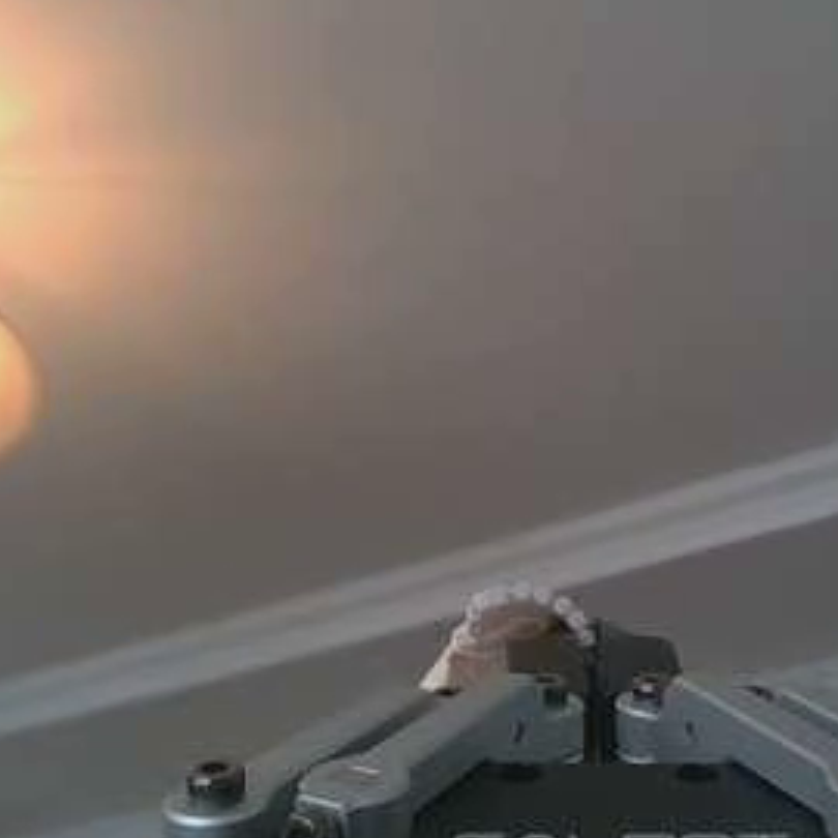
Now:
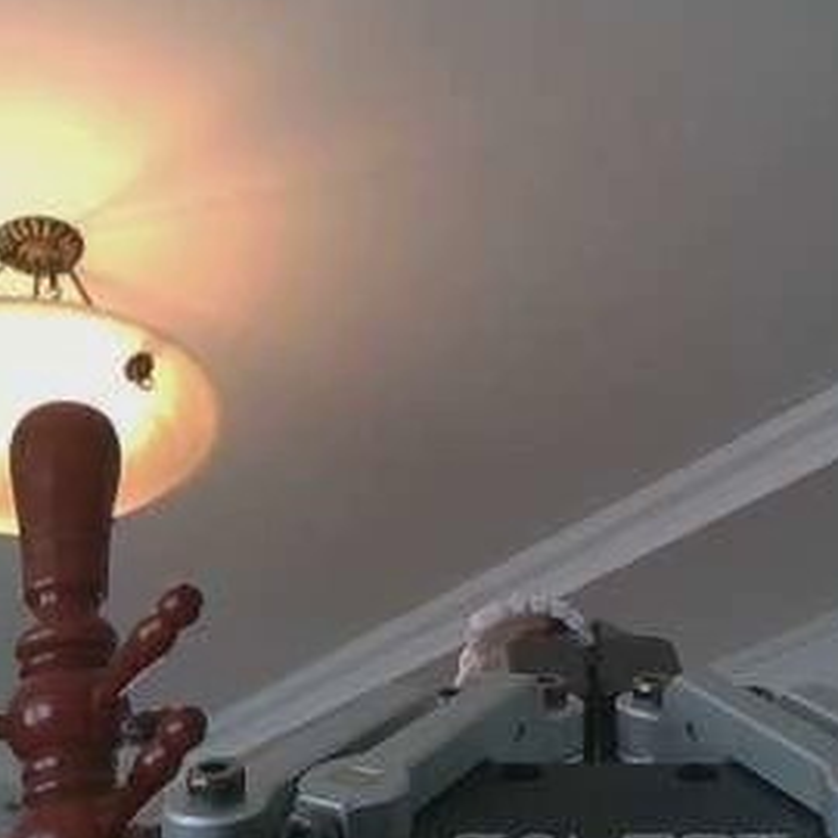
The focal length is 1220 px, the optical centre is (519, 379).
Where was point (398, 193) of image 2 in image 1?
[274, 214]
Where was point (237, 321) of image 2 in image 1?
[78, 303]
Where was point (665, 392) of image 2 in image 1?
[500, 464]
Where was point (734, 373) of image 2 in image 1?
[571, 460]
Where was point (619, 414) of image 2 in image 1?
[450, 476]
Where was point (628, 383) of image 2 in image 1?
[466, 448]
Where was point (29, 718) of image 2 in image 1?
out of view
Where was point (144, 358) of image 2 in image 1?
out of view
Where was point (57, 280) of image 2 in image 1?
out of view
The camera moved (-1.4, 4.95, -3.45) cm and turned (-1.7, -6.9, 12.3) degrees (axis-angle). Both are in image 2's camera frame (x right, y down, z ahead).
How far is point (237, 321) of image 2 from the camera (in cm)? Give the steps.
Match in image 1: (78, 303)
Lens distortion: small
With the camera's turn undone = (78, 303) rotated by (1.7, 6.9, -12.3) degrees = (227, 347)
Shift in y = 347 − 321 = 26 px
Pixels from centre = 347 − 379 = -32 px
Depth = (focal length × move down − pixels from centre × move ahead) / shift = (1220 × 4.95 − (-32) × (-3.45)) / 26 = (6039 − 110.4) / 26 = 5928.6 / 26 = 228.0 cm
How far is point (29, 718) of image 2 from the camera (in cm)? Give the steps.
Match in image 1: out of view, so can't triangulate
Estimated depth ≈ 85.5 cm
